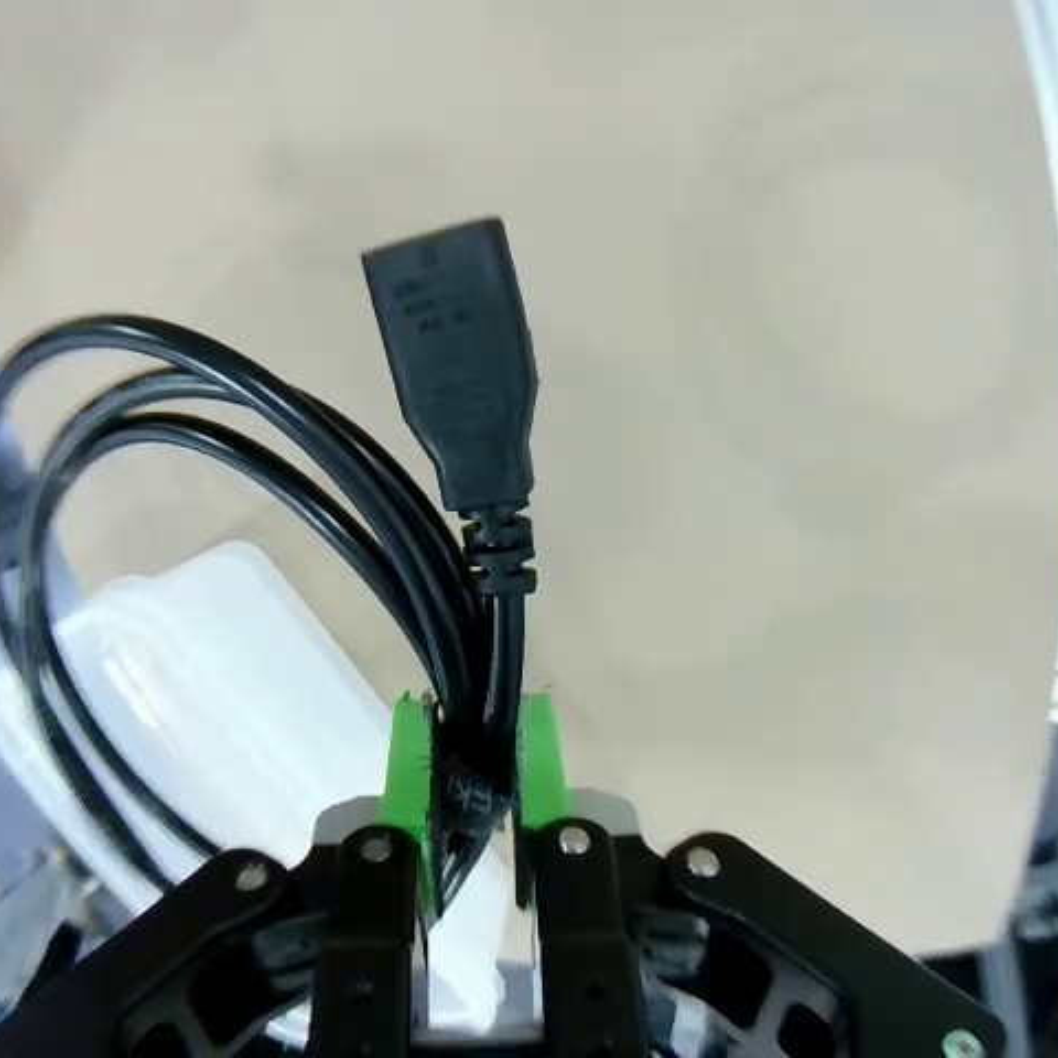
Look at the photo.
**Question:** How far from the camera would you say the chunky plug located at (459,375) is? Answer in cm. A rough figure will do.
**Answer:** Roughly 13 cm from the viewpoint.

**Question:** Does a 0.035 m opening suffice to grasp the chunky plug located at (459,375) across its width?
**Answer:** Yes.

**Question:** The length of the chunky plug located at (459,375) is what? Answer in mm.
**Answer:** That's around 46 mm.

